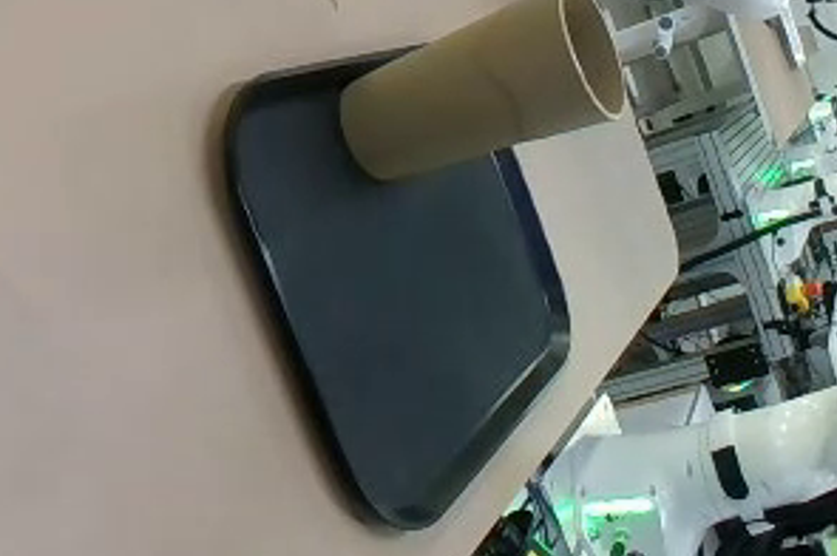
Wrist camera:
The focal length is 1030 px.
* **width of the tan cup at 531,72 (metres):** 0.071
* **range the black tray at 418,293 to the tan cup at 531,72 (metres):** 0.173
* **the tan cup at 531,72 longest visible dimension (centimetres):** 17.1
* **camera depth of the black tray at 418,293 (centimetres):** 64.1
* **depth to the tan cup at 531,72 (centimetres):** 54.9
